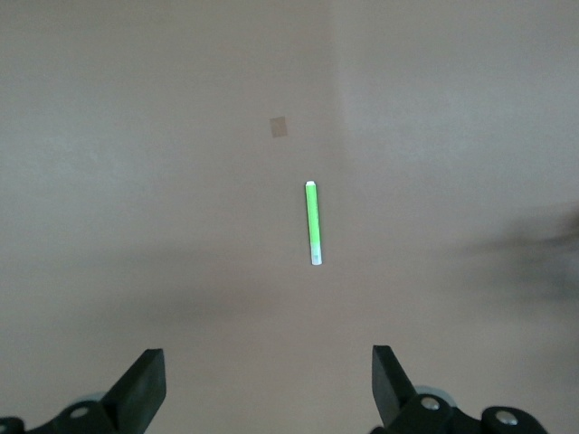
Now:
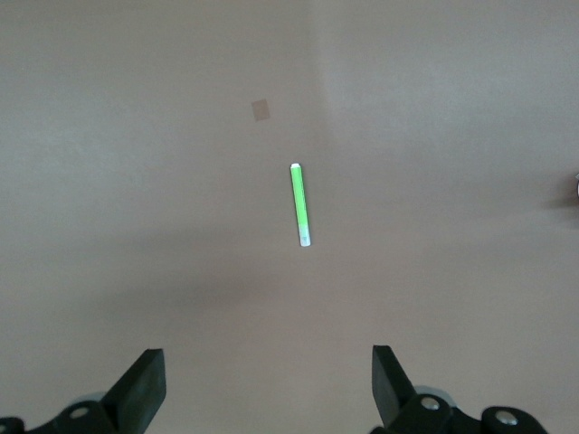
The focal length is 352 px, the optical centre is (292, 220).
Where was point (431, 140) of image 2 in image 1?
[446, 164]
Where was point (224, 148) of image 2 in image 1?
[240, 163]
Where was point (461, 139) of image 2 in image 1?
[475, 165]
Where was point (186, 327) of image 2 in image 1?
[190, 343]
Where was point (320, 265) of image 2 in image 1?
[330, 284]
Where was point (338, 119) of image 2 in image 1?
[355, 140]
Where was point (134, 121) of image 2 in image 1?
[151, 132]
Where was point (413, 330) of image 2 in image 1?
[422, 355]
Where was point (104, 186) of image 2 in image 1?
[116, 195]
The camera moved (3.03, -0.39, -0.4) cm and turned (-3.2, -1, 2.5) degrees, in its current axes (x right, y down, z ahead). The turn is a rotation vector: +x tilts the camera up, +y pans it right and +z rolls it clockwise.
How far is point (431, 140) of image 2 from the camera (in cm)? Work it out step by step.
Same point in image 1: (446, 164)
Lens distortion: small
Without the rotation = (446, 164) rotated by (3.2, 1, -2.5) degrees = (452, 136)
Parallax in x = 452 - 431 = 21 px
Pixels from centre = 452 - 292 = 160 px
Depth = (focal length × move right - pixels from centre × move ahead) / parallax = (352 × 3.03 - 160 × (-0.4)) / 21 = (1066.56 - (-64)) / 21 = 1130.56 / 21 = 53.8 cm
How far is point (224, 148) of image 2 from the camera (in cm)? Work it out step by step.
Same point in image 1: (240, 163)
Lens distortion: small
Without the rotation = (240, 163) rotated by (3.2, 1, -2.5) degrees = (243, 145)
Parallax in x = 243 - 224 = 19 px
Pixels from centre = 243 - 292 = -49 px
Depth = (focal length × move right - pixels from centre × move ahead) / parallax = (352 × 3.03 - (-49) × (-0.4)) / 19 = (1066.56 - 19.6) / 19 = 1046.96 / 19 = 55.1 cm
